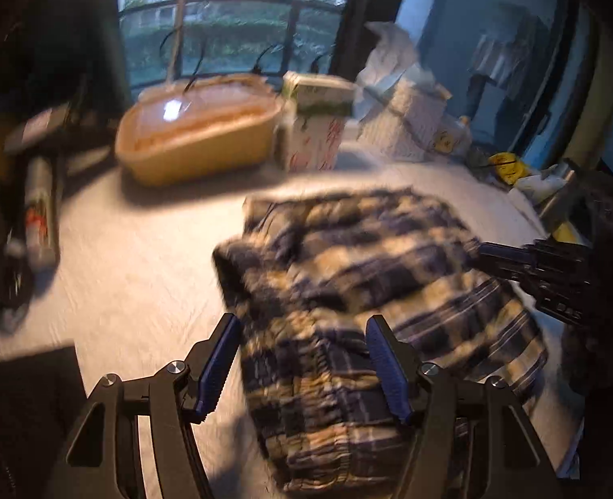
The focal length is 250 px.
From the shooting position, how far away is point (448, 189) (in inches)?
12.98

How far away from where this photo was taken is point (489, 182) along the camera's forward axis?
38.5cm

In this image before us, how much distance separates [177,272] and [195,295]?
25 mm

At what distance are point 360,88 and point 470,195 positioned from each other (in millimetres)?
241

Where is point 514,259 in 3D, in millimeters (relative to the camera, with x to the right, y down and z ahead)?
(167, 7, 147)

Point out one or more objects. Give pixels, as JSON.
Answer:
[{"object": "pants", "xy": [370, 312]}]

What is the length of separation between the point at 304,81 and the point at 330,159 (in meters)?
0.101

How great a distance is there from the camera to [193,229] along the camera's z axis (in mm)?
191

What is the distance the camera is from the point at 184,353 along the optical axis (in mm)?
129

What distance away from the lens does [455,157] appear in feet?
1.271

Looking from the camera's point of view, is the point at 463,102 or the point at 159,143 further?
the point at 463,102

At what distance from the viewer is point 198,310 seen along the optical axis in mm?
150

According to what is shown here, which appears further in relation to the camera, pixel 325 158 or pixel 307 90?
pixel 325 158

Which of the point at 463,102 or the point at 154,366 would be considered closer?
the point at 154,366

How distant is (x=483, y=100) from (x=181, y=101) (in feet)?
6.759

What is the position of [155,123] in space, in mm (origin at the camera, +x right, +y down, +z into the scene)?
(-143, -121, 182)

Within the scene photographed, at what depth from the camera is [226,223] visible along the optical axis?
0.664ft

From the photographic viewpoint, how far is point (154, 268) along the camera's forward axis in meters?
0.160
